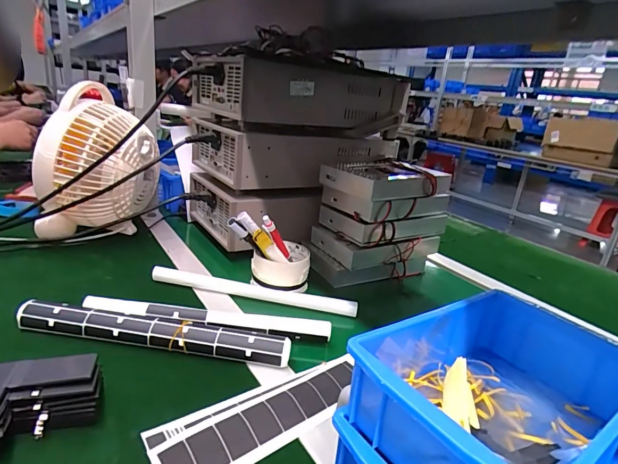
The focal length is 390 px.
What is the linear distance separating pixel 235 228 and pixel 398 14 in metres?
0.485

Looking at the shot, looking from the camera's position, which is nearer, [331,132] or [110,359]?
[110,359]

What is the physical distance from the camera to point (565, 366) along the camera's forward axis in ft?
1.090

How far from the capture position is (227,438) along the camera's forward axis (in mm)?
318

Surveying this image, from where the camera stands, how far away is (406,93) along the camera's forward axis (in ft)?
2.434

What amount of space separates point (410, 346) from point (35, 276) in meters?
0.517

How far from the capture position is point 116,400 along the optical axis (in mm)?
356

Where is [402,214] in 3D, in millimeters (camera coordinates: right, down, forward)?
(151, -29, 626)

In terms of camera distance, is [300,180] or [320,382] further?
[300,180]

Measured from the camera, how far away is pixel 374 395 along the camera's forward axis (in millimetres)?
264

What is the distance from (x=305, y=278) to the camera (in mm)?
583

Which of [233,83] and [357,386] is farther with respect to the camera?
[233,83]

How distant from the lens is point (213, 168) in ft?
2.272

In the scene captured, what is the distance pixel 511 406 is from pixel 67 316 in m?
0.439

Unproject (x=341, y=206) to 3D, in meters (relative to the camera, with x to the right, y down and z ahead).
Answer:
(0.053, -0.043, 0.645)

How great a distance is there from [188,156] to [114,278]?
0.979 feet

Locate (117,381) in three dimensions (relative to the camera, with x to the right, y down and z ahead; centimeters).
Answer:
(-18.8, 14.7, 38.0)

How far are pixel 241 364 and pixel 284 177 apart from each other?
0.339 m

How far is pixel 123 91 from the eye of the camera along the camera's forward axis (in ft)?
2.427

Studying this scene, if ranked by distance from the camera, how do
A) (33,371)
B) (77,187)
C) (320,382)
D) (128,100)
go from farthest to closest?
(128,100) > (77,187) > (320,382) > (33,371)

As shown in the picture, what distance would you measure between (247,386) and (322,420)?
3.12 inches

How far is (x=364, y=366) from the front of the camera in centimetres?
24.5

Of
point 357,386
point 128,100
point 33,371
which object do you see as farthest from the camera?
point 128,100
